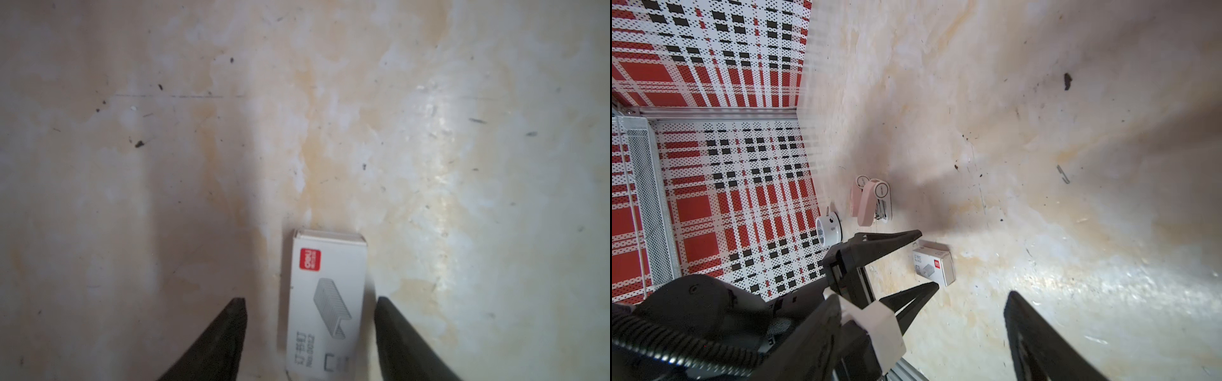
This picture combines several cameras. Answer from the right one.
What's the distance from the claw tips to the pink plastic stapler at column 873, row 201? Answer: 229 millimeters
